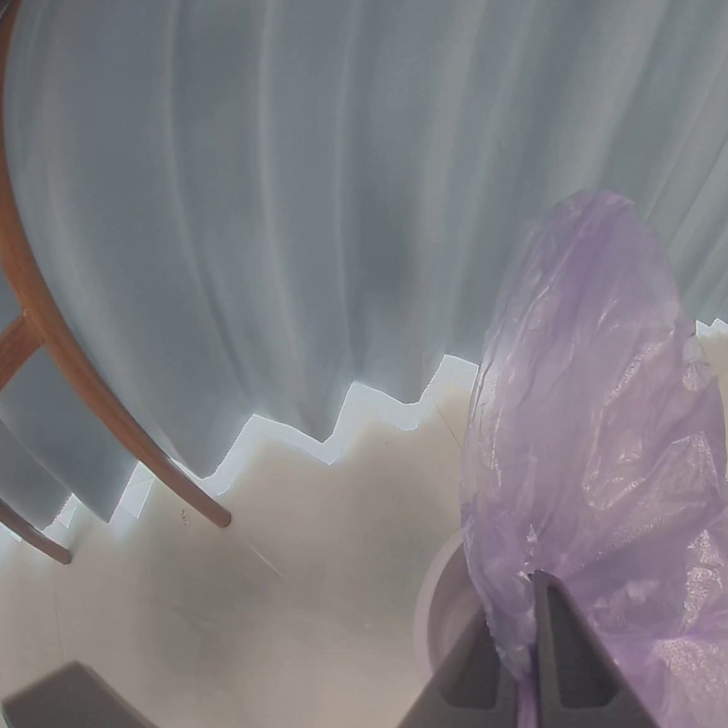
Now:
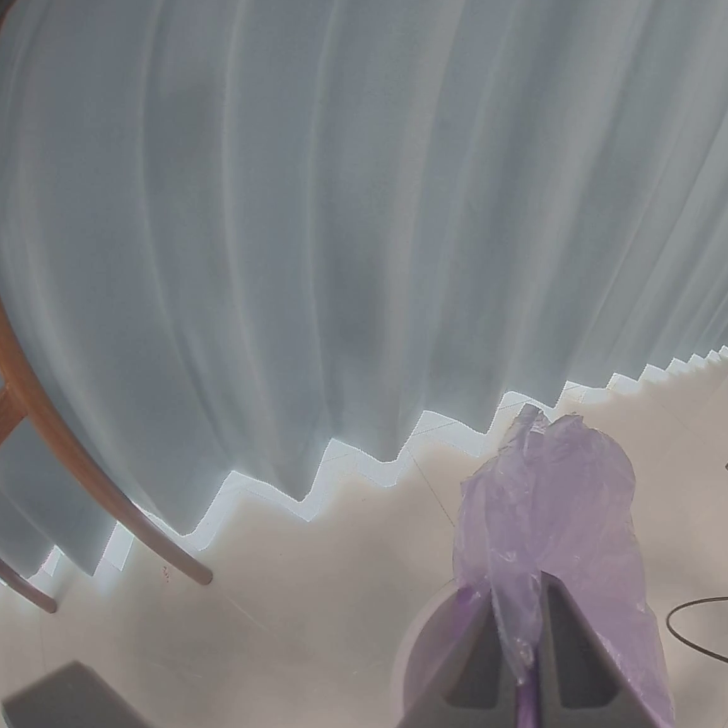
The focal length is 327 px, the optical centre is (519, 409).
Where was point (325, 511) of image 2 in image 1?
[347, 454]
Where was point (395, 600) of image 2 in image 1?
[415, 544]
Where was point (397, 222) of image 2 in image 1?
[432, 153]
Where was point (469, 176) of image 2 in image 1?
[502, 116]
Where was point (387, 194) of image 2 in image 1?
[422, 125]
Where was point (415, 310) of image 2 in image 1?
[444, 250]
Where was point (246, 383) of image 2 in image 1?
[271, 315]
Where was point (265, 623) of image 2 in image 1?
[283, 565]
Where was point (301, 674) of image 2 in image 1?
[318, 616]
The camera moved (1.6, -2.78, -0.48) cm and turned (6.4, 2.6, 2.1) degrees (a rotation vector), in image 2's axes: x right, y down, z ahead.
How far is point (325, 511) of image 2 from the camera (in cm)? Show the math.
In image 1: (347, 454)
Lens distortion: too large to triangulate
Depth: about 47.4 cm
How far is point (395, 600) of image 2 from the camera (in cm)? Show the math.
In image 1: (415, 544)
Lens distortion: too large to triangulate
Depth: about 41.0 cm
